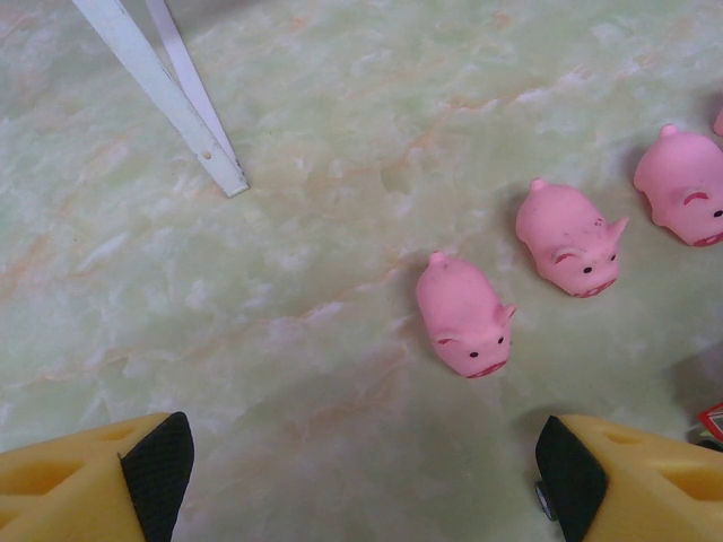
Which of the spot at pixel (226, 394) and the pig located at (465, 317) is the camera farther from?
The spot at pixel (226, 394)

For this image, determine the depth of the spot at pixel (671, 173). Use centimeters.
17.7 cm

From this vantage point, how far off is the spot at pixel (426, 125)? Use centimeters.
22.9 cm

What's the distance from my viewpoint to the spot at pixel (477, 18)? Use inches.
10.0 in

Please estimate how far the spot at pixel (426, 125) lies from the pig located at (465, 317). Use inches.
4.5 in

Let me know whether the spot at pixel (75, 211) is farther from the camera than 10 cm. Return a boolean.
True

